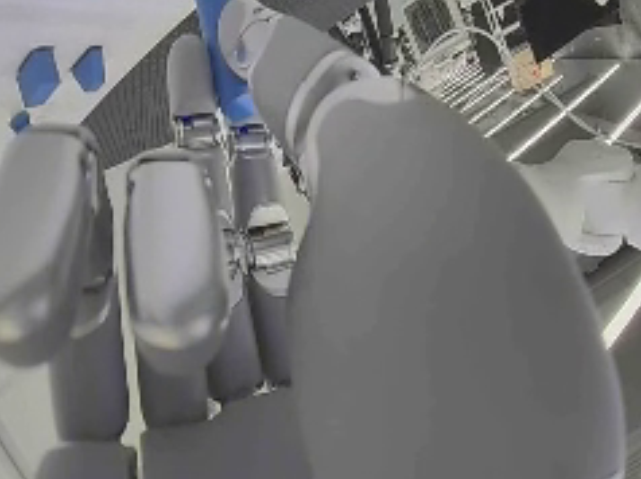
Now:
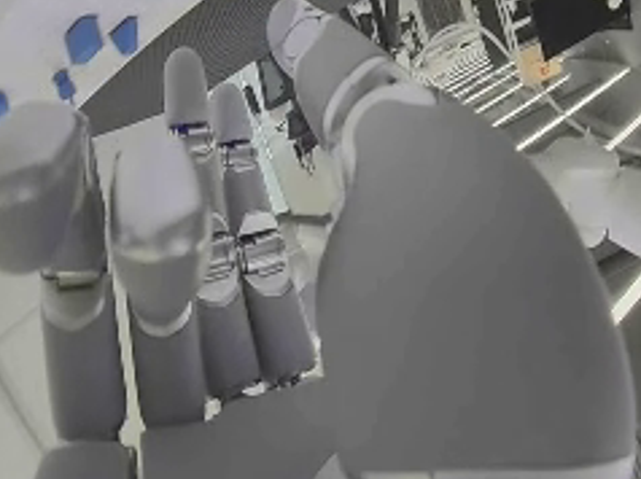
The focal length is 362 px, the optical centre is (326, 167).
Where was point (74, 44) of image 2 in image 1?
[27, 83]
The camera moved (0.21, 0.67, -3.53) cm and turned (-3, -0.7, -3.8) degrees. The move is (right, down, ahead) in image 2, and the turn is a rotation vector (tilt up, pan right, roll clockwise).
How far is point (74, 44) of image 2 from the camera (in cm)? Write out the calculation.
Same point in image 1: (27, 83)
Lens distortion: too large to triangulate
Depth: about 18.3 cm
